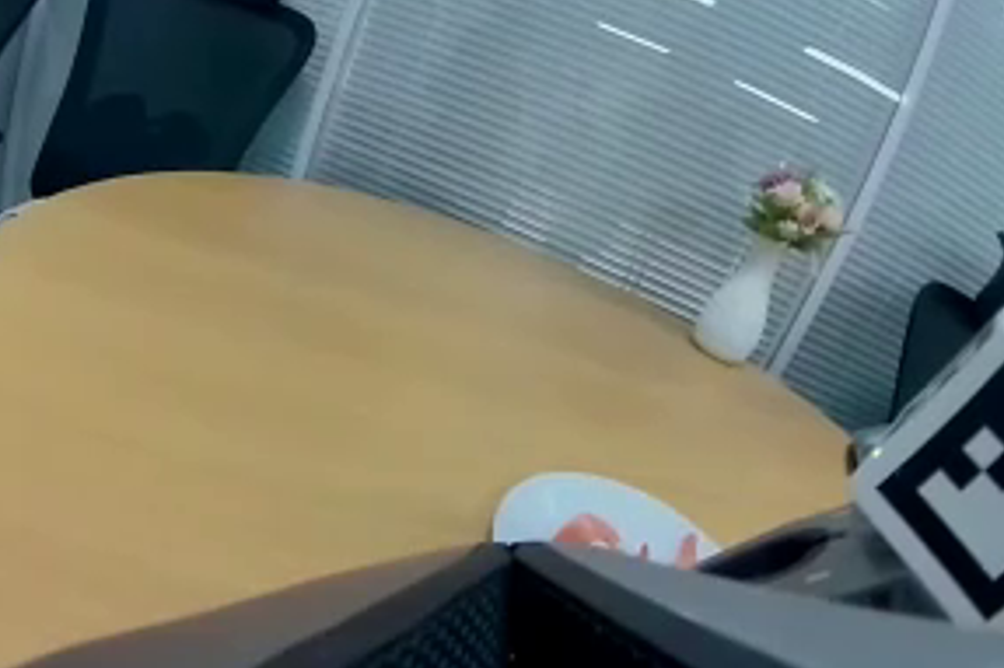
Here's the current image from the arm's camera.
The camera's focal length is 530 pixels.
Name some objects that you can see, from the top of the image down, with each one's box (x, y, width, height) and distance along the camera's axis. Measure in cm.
1. flower bouquet: [693, 168, 150, 196], 66.0 cm
2. white flower vase: [693, 238, 94, 126], 73.6 cm
3. white plate: [493, 472, 228, 95], 26.4 cm

